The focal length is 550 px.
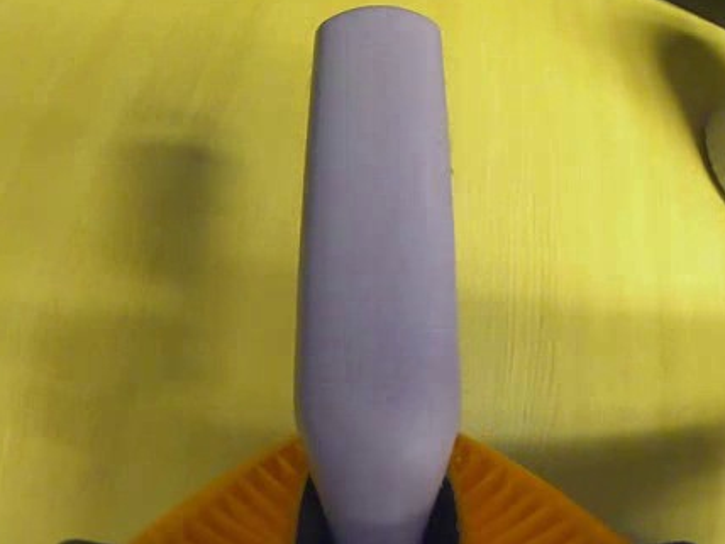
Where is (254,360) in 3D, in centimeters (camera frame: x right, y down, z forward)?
(-6.2, 6.0, 30.9)

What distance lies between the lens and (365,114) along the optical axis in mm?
120

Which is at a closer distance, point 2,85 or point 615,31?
point 2,85

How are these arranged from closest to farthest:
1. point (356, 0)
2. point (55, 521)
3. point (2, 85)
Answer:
point (55, 521) → point (2, 85) → point (356, 0)

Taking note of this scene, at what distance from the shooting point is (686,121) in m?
0.459

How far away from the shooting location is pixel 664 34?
1.642 feet

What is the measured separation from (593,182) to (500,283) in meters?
0.137

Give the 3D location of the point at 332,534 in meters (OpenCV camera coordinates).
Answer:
(-0.007, 0.067, 0.108)

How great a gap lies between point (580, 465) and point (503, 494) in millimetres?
261

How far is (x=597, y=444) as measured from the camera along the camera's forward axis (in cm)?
33.7

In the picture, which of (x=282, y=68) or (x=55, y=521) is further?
(x=282, y=68)

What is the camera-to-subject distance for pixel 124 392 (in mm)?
287

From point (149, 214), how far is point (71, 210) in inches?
2.10

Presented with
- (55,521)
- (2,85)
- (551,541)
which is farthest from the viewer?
(2,85)

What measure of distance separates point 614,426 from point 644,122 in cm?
31.2

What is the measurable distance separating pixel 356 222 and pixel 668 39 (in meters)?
0.596

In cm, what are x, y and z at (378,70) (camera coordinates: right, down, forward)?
(0.4, -5.5, 12.2)

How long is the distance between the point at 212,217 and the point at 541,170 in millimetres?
249

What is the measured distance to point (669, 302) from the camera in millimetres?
386

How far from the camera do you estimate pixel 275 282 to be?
32.7 cm

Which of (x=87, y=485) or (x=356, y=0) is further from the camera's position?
(x=356, y=0)

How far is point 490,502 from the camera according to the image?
0.111 m

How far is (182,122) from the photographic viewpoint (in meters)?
0.347
